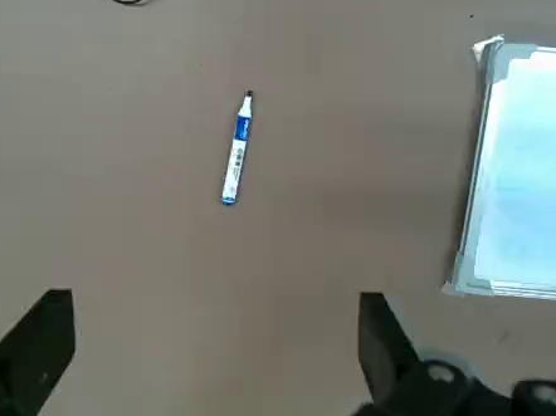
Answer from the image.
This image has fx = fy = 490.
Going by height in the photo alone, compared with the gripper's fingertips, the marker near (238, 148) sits higher.
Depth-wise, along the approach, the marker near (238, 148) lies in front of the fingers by 41.4 cm.
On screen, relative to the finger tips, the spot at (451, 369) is lower.
